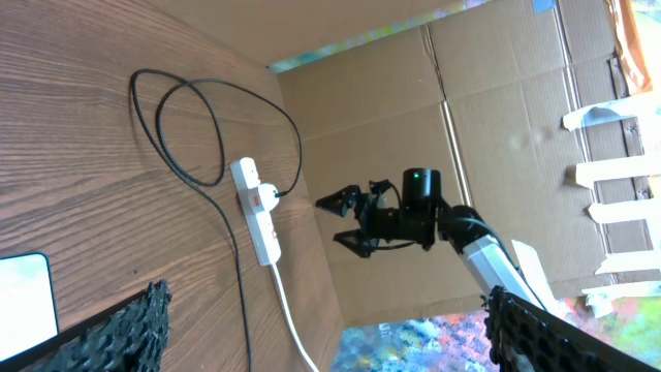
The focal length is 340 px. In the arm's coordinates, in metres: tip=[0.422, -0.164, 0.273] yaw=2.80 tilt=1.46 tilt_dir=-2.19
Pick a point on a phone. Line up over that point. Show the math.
Phone: at (28, 313)
Where the gripper would land: left of the image
Error right in the image ≈ 0.068 m
Error up in the image ≈ 0.073 m
Image right, in the arm's axes = (cos(yaw), sin(yaw)) = (cos(2.80), sin(2.80)) = (-0.942, 0.335)
Image up, in the arm's axes = (-sin(yaw), cos(yaw)) = (-0.335, -0.942)
Move = error right × image right + error up × image up = 0.068 × (-0.942, 0.335) + 0.073 × (-0.335, -0.942) = (-0.089, -0.046) m
New position = tip + move = (0.422, -0.164) + (-0.089, -0.046) = (0.333, -0.210) m
Length of the move = √((-0.089)² + (-0.046)²) = 0.100 m
Lined up before moving (within 0.02 m)? 0.100 ≥ 0.02, so no
